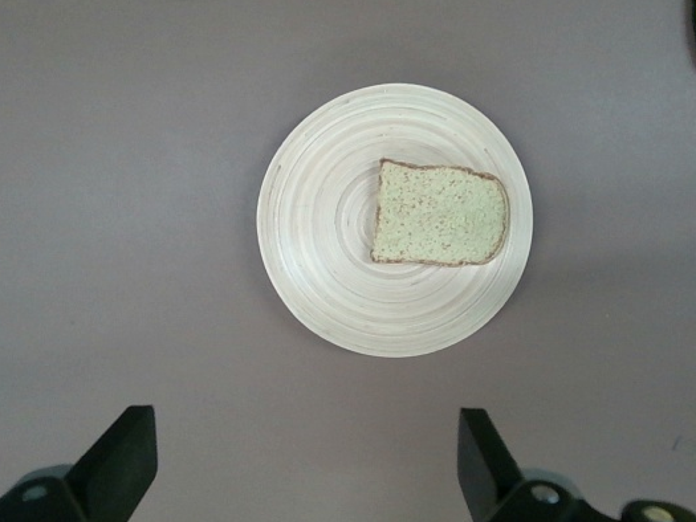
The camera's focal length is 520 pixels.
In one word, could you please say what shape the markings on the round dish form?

Rings

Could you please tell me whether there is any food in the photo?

Yes, there is a slice of bread in the photo.

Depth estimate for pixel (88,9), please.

584 mm

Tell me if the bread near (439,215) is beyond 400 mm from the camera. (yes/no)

yes

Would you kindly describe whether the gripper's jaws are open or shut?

Wide open

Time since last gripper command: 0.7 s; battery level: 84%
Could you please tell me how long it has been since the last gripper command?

It has been 0.7 s since the last gripper command.

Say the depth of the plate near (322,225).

599 mm

